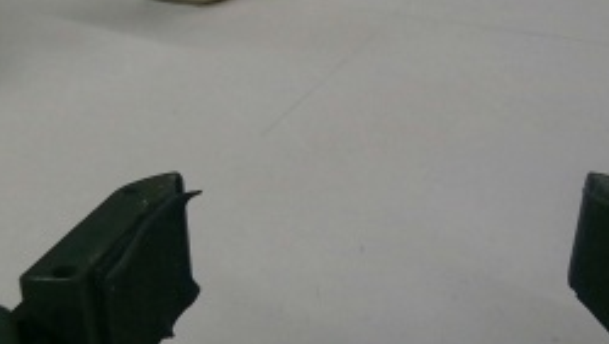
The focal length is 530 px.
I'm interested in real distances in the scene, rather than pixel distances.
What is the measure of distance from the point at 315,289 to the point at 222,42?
201 mm

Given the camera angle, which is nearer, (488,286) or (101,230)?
(101,230)

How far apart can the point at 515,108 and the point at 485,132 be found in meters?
0.02

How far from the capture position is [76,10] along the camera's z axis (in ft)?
1.33

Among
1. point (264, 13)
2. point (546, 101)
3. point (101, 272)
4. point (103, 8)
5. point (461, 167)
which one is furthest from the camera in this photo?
point (103, 8)

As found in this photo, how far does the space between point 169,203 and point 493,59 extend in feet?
0.73

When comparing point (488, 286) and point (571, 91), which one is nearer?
point (488, 286)

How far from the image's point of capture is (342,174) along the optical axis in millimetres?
218

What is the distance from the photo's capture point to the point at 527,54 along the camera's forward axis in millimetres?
265

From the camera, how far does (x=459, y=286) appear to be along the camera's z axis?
167mm

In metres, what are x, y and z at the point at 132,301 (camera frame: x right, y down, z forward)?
(-0.025, 0.019, 0.078)

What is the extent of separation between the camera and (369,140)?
0.23m

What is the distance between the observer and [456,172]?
0.21m

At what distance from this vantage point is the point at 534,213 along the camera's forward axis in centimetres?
18.5

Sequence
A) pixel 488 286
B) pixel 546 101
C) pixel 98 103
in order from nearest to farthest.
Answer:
pixel 488 286 → pixel 546 101 → pixel 98 103

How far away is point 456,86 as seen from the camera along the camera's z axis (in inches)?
9.99

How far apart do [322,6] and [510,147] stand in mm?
182

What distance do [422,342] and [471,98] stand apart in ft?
0.43

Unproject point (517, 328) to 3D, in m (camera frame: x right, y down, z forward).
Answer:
(0.064, 0.046, 0.152)

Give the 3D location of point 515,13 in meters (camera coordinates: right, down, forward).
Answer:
(0.123, -0.092, 0.303)

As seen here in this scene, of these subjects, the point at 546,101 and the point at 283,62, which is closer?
the point at 546,101

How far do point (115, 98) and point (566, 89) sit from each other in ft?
0.76

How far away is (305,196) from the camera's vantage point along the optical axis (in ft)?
0.69
